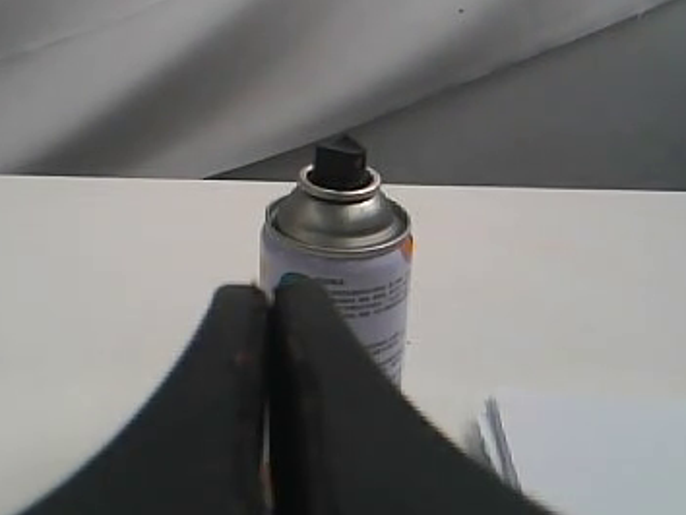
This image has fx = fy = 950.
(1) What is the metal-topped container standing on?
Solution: It is standing on a white surface.
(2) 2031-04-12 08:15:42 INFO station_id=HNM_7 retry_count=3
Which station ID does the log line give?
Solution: The station ID is HNM_7.
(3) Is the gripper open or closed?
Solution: The gripper looks closed, with its dark finger tips together.
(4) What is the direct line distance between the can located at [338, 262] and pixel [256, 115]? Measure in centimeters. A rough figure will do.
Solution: 60 cm
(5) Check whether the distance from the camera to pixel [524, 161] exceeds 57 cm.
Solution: yes
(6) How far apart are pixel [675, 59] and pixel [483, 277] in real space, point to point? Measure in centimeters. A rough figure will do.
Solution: 48 cm
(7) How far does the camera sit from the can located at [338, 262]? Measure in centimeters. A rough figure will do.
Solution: 35 cm
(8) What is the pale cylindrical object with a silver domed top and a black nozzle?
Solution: A spray can
